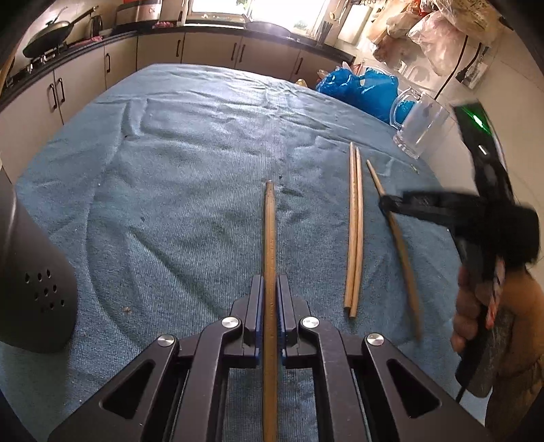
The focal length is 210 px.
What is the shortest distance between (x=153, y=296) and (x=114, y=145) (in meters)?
0.163

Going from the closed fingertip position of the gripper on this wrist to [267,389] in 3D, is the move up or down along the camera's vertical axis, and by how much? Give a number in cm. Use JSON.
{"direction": "down", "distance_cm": 5.6}

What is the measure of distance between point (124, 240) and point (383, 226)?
234 millimetres

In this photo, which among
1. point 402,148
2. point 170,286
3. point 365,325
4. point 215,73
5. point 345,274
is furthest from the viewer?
point 402,148

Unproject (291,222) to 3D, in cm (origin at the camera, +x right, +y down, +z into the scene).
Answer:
(1.7, -0.3, 16.5)

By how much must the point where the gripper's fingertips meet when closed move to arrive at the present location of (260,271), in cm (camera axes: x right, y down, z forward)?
(-0.6, -0.6, 0.4)

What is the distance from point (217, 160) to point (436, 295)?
0.273m

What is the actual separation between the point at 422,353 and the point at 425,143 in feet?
1.464

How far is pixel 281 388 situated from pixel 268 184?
0.158 m

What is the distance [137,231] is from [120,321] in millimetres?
61

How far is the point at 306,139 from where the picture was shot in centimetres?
25.0

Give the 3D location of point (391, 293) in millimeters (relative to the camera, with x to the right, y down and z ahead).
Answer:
(106, 58, 155)

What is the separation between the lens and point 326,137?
0.271 metres

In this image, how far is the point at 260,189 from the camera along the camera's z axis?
0.175 metres

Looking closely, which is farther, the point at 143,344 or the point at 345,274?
the point at 345,274

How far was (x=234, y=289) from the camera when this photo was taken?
123 millimetres

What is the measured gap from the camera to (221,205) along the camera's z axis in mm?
155

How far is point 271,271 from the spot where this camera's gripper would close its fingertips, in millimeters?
7

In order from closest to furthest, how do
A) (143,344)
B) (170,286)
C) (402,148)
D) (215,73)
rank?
(143,344) < (170,286) < (215,73) < (402,148)

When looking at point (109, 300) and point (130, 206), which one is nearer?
point (109, 300)

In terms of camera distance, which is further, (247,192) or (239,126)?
(239,126)

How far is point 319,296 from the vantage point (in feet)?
0.448

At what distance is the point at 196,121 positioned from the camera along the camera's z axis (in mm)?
210

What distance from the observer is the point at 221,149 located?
19.2cm

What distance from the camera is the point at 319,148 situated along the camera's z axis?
24.7 centimetres

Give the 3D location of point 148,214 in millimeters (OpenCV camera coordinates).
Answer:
(-87, -9, 131)

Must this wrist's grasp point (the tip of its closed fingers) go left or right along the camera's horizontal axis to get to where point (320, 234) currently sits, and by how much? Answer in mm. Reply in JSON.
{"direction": "right", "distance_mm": 41}
